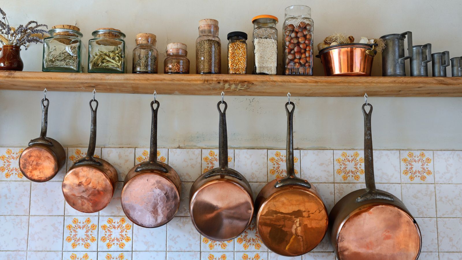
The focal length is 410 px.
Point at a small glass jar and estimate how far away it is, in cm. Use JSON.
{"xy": [298, 41], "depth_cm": 114.5}
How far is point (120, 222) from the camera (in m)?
1.256
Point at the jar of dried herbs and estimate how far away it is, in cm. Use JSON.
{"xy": [208, 48], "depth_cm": 115.0}
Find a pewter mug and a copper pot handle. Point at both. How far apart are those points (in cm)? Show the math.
Pewter mug: pixel (395, 54), depth ~ 116.0 cm
Copper pot handle: pixel (370, 163), depth ~ 117.4 cm
Gap in the image plane ~ 31.6 cm
Depth gap = 117.4 - 116.0 = 1.4 cm
Total distance = sqrt(gap in the image plane**2 + depth gap**2) = sqrt(31.6**2 + 1.4**2) = 31.6 cm
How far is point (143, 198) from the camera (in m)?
1.183
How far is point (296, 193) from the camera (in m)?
1.175
